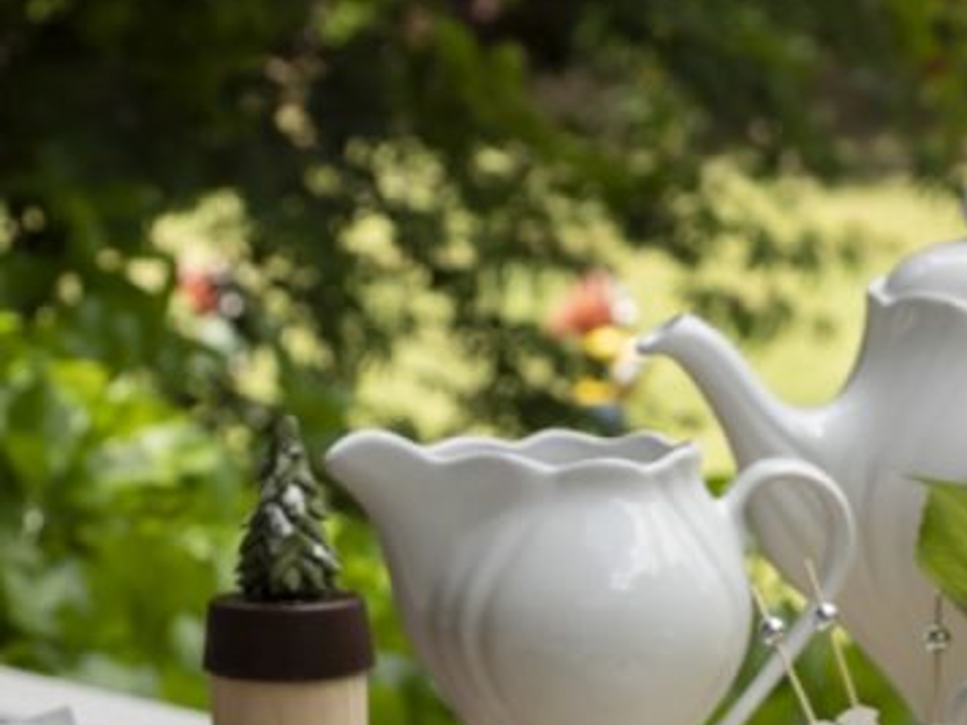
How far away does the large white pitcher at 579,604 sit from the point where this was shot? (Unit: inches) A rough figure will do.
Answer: 74 in
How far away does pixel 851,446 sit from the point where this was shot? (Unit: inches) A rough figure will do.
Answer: 78 in
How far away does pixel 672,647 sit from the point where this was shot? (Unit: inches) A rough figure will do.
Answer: 74 in
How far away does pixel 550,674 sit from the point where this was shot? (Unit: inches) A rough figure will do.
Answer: 74 in
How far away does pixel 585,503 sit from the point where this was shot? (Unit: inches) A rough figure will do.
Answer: 74 in
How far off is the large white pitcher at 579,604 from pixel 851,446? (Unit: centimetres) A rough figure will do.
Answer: 14 cm
